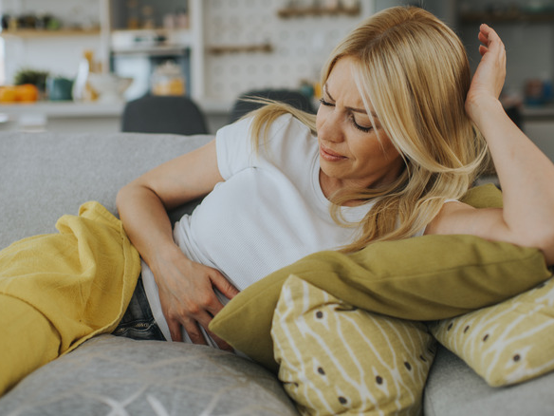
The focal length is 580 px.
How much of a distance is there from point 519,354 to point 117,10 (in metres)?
6.27

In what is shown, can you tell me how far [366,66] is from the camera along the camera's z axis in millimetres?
1066

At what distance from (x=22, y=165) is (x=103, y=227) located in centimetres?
39

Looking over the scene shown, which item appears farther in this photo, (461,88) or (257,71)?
(257,71)

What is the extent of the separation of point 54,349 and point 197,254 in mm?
362

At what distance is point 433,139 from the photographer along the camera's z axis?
1116mm

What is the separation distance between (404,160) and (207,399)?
2.16 ft

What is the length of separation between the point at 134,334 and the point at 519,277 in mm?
700

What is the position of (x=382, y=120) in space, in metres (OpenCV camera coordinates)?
(0.19, -0.16, 1.07)

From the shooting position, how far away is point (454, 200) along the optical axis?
110 cm

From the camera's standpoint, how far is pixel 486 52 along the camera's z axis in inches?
46.3

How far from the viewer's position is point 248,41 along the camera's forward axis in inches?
252

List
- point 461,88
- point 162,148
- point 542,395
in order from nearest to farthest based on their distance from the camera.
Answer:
1. point 542,395
2. point 461,88
3. point 162,148

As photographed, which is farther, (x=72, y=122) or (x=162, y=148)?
(x=72, y=122)

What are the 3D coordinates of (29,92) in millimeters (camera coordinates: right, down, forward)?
(-1681, -784, 3956)

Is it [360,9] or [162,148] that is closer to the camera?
[162,148]

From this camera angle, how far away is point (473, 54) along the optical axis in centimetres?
489

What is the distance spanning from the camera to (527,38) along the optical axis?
18.1ft

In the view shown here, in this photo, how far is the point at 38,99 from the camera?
14.3ft

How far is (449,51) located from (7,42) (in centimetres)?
691

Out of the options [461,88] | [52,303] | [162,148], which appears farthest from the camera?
[162,148]

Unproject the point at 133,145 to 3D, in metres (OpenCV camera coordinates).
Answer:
(-0.37, -0.16, 1.49)

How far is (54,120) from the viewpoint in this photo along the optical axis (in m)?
3.89
